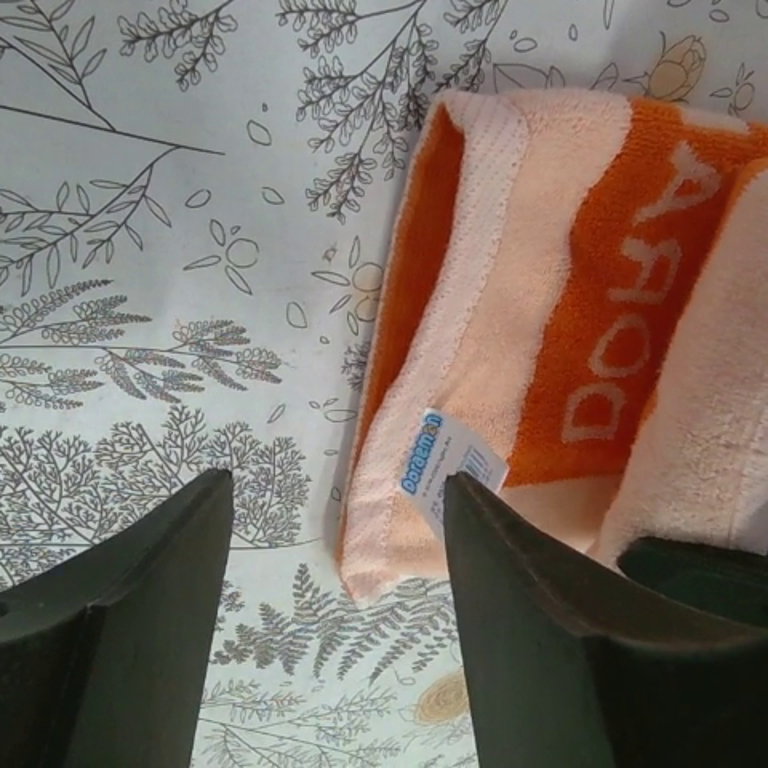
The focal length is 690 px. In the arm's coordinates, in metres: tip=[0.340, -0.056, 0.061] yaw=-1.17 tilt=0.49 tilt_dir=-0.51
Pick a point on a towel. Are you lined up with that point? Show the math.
Towel: at (573, 200)
Spot straight below the gripper: (262, 358)
Offset right in the picture ~ 0.085 m
Offset up in the picture ~ 0.040 m
Picture right, in the arm's axes = (cos(yaw), sin(yaw)) = (cos(-1.17), sin(-1.17)) = (0.390, -0.921)
Picture up, in the arm's axes = (-sin(yaw), cos(yaw)) = (0.921, 0.390)
Move = offset right * picture right + offset up * picture up = 0.085 * (0.390, -0.921) + 0.040 * (0.921, 0.390) = (0.070, -0.063) m
New position = tip + move = (0.340, -0.056) + (0.070, -0.063) = (0.410, -0.119) m
Length of the move = sqrt(0.070**2 + (-0.063)**2) = 0.094 m
Lined up (within 0.02 m)? 0.094 >= 0.02, so no
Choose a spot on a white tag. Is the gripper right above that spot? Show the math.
White tag: at (452, 452)
Spot straight below the gripper: (262, 358)
Offset right in the picture ~ 0.055 m
Offset up in the picture ~ -0.039 m
Picture right, in the arm's axes = (cos(yaw), sin(yaw)) = (cos(-1.17), sin(-1.17)) = (0.390, -0.921)
Picture up, in the arm's axes = (-sin(yaw), cos(yaw)) = (0.921, 0.390)
Move = offset right * picture right + offset up * picture up = 0.055 * (0.390, -0.921) + (-0.039) * (0.921, 0.390) = (-0.014, -0.066) m
New position = tip + move = (0.340, -0.056) + (-0.014, -0.066) = (0.326, -0.122) m
Length of the move = sqrt((-0.014)**2 + (-0.066)**2) = 0.067 m
Lined up (within 0.02 m)? 0.067 >= 0.02, so no
